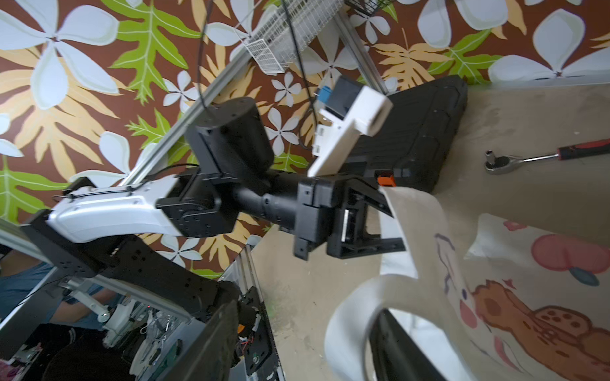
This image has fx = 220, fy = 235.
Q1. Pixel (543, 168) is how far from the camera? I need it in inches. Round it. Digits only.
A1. 14

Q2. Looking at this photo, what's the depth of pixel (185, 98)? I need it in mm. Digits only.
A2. 611

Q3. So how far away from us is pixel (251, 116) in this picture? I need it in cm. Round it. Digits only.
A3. 20

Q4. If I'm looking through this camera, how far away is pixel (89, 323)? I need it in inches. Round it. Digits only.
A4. 44

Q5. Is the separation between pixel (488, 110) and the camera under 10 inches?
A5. no

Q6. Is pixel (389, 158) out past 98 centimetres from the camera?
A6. no

